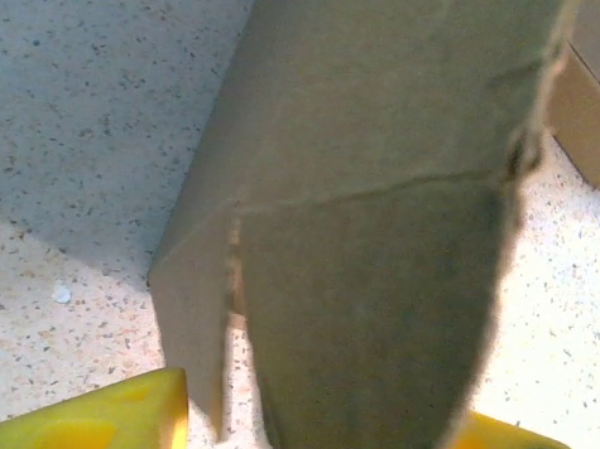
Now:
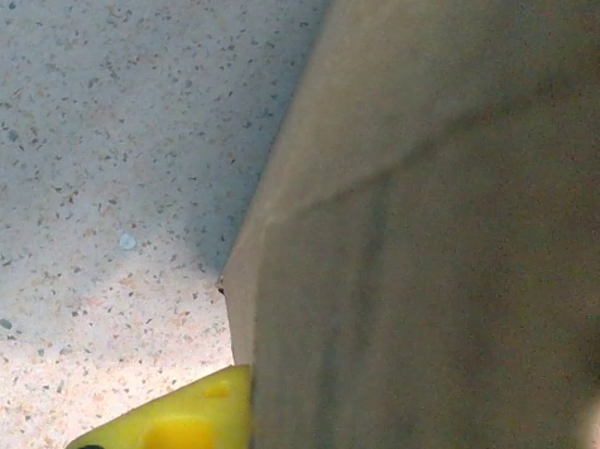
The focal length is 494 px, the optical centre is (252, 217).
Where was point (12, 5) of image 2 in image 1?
[35, 42]
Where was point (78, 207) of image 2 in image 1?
[25, 245]
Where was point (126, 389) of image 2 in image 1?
out of view
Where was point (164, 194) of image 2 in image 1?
[115, 258]
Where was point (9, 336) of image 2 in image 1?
out of view
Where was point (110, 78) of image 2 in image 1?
[102, 134]
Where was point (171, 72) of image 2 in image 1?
[161, 145]
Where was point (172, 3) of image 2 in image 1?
[184, 84]
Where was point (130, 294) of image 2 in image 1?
[45, 348]
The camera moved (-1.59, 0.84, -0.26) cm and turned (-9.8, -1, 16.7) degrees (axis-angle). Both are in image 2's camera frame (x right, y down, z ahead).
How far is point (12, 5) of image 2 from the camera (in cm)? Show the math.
In image 1: (35, 42)
Lens distortion: small
With the camera's turn undone = (35, 42) rotated by (9.8, 1, -16.7) degrees = (-25, 19)
Disparity in x = -25 - 12 = -37 px
Pixels from centre = -25 - 252 = -277 px
Depth = (focal length * move right - pixels from centre * move ahead) / disparity = (494 * (-1.59) - (-277) * (-0.26)) / (-37) = (-785.46 - 72.02) / (-37) = -857.48 / (-37) = 23.2 cm
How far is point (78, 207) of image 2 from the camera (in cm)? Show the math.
In image 1: (25, 245)
Lens distortion: small
With the camera's turn undone = (25, 245) rotated by (9.8, 1, -16.7) degrees = (42, 224)
Disparity in x = 42 - 78 = -36 px
Pixels from centre = 42 - 252 = -210 px
Depth = (focal length * move right - pixels from centre * move ahead) / disparity = (494 * (-1.59) - (-210) * (-0.26)) / (-36) = (-785.46 - 54.6) / (-36) = -840.06 / (-36) = 23.3 cm
